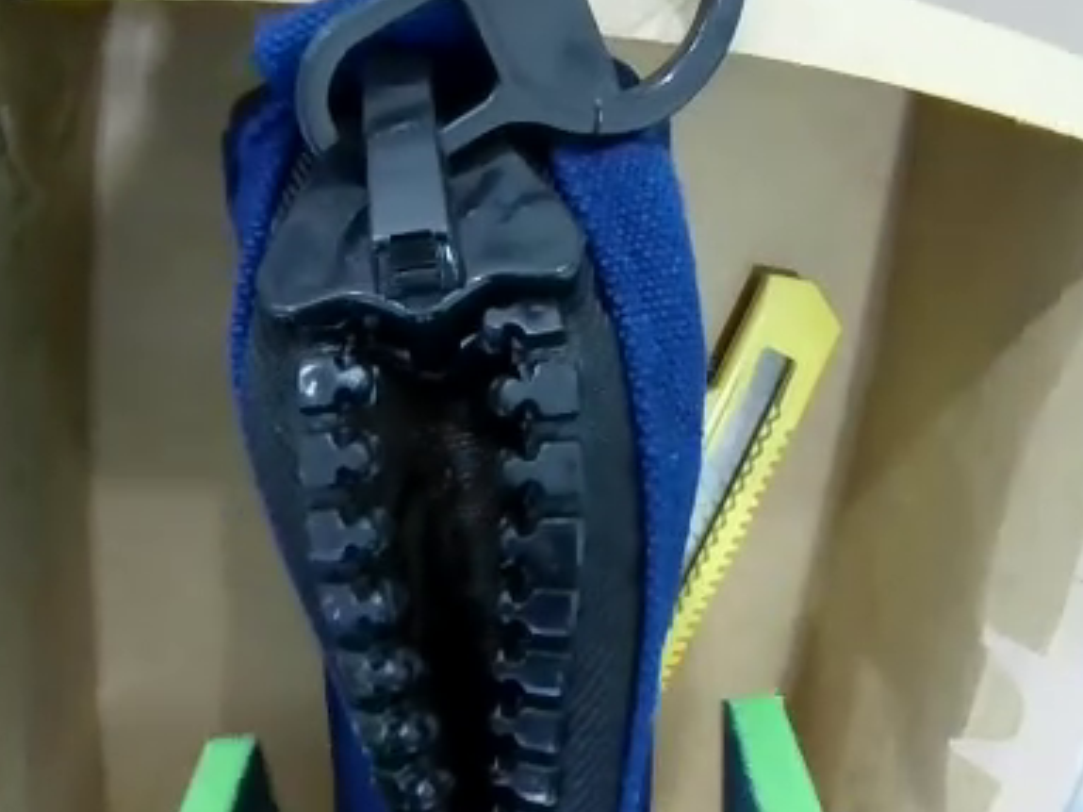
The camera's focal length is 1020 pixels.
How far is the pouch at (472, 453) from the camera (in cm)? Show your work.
Actual span ≈ 5.1 cm
Opposite edges: (247, 441), (696, 465)
Span in the image = √((696 − 247)² + (465 − 441)²) = 450 px
Distance = focal length × actual span / span in the image = 1020 × 5.1 / 450 = 11.6 cm
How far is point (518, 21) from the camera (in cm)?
10.5
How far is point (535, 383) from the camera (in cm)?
10.3
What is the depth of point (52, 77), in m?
0.150
